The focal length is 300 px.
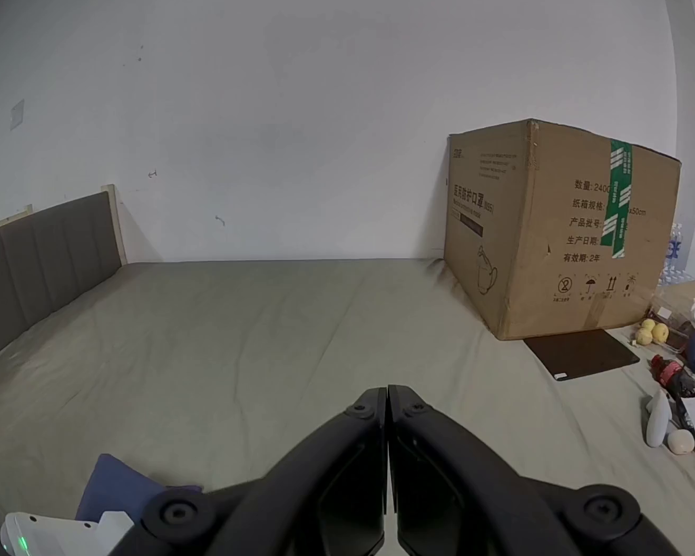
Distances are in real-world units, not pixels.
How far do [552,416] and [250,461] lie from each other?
1.621 feet

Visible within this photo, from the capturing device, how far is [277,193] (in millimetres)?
1127

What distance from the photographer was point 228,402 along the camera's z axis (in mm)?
492

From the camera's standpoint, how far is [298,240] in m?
1.197

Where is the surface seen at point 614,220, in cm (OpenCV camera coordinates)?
(60.8, -12.7, 49.0)

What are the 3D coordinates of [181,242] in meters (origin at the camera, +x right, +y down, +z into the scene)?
(-0.748, -0.147, 1.221)

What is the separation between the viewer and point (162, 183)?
1.124 metres

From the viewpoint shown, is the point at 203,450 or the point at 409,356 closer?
the point at 203,450

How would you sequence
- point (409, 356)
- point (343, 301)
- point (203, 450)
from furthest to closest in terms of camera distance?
point (343, 301), point (409, 356), point (203, 450)

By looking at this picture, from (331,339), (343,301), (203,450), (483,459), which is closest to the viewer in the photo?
(483,459)

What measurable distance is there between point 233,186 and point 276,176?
190mm

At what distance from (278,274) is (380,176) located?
52.2 cm

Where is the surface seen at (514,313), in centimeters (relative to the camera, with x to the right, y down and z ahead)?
(37.4, 8.5, 60.5)

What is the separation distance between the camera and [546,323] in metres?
0.608

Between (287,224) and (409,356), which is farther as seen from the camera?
(287,224)

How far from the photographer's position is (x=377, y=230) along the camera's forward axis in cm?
116.9

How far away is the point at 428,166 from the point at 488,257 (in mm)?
523

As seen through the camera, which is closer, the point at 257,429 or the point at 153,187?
the point at 257,429

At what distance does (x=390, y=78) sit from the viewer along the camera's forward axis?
93.7 cm

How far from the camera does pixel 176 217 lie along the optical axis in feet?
3.865

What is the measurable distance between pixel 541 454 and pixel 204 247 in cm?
133.3

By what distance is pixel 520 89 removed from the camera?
900mm

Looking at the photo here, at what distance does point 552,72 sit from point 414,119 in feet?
2.200
